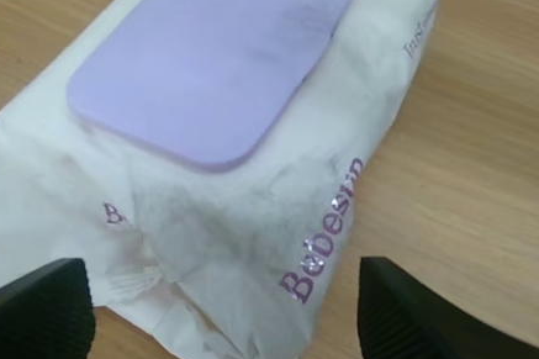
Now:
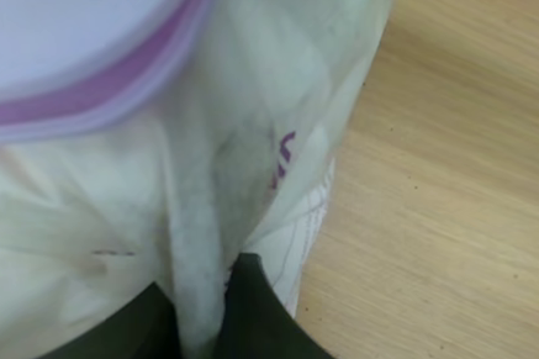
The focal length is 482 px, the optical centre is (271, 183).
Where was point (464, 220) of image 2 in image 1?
[463, 212]
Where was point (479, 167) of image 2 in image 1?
[479, 172]
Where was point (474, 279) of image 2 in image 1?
[467, 256]
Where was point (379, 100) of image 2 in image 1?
[397, 122]
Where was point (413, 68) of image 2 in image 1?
[429, 98]
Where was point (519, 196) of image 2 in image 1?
[514, 196]
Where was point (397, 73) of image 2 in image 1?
[415, 102]
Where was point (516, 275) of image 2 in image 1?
[505, 255]
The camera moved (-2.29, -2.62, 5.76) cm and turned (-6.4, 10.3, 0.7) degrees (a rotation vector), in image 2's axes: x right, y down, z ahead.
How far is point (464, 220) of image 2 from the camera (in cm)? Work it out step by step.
Same point in image 1: (463, 212)
Lens distortion: small
Corrected for the turn = (463, 212) rotated by (6.4, -10.3, -0.7) degrees = (368, 156)
Parallax in x = 368 - 464 = -96 px
Pixels from centre = 368 - 271 = 97 px
Depth = (focal length * move right - pixels from centre * move ahead) / parallax = (482 * (-2.29) - 97 * 5.76) / (-96) = (-1103.78 - 558.72) / (-96) = -1662.5 / (-96) = 17.3 cm
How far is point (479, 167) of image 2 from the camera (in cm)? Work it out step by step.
Same point in image 1: (479, 172)
Lens distortion: small
Corrected for the turn = (479, 172) rotated by (6.4, -10.3, -0.7) degrees = (383, 118)
Parallax in x = 383 - 479 = -96 px
Pixels from centre = 383 - 271 = 112 px
Depth = (focal length * move right - pixels from centre * move ahead) / parallax = (482 * (-2.29) - 112 * 5.76) / (-96) = (-1103.78 - 645.12) / (-96) = -1748.9 / (-96) = 18.2 cm
